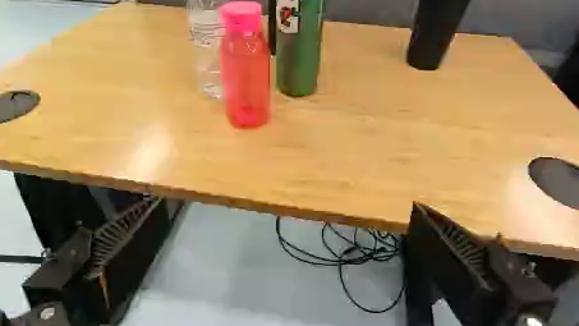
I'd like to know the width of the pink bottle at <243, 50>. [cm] Around 6.2 centimetres.
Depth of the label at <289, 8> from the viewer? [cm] Around 43.2 centimetres.
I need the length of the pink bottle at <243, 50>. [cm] Around 16.8 centimetres.
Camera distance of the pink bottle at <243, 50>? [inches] Around 14.9 inches.
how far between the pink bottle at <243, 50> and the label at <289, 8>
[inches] Around 4.2 inches.
